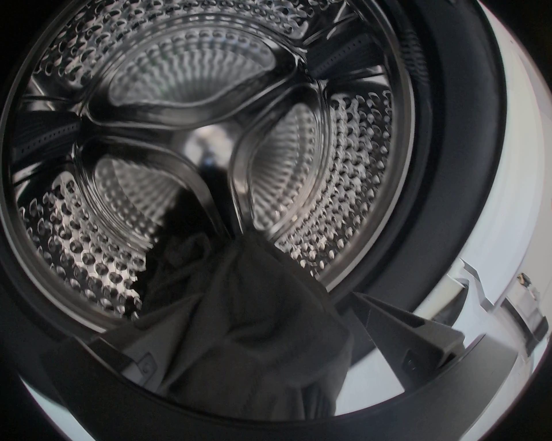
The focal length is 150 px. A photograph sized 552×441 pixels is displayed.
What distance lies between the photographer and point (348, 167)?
26.2 cm

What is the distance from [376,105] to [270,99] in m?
0.17

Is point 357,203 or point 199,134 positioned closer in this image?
point 199,134

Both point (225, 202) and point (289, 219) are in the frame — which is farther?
point (289, 219)

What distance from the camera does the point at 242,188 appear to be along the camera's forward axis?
0.839 ft

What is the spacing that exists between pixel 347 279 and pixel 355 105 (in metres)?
0.27

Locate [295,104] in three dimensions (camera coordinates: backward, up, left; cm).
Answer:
(-24.0, 22.2, -3.7)

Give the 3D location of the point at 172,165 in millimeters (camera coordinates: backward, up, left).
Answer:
(-189, 83, 156)

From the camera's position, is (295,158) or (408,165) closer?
(408,165)

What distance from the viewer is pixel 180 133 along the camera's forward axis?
168 millimetres

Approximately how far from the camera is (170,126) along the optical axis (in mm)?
159

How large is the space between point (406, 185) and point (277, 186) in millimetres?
260

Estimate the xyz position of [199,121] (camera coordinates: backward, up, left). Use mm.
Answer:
(-171, 138, 107)

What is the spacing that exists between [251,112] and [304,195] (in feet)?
0.72

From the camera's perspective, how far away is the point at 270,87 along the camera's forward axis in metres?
0.20

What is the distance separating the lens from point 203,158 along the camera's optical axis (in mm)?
198

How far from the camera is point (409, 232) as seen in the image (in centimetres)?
10.6

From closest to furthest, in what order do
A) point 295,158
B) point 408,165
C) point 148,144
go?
point 408,165 → point 148,144 → point 295,158

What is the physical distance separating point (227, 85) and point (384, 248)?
296 millimetres

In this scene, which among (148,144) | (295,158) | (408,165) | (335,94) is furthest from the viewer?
(295,158)

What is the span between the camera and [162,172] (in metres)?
0.19

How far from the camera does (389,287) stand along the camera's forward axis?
10.7 centimetres

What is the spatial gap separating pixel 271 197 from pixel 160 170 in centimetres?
22.8
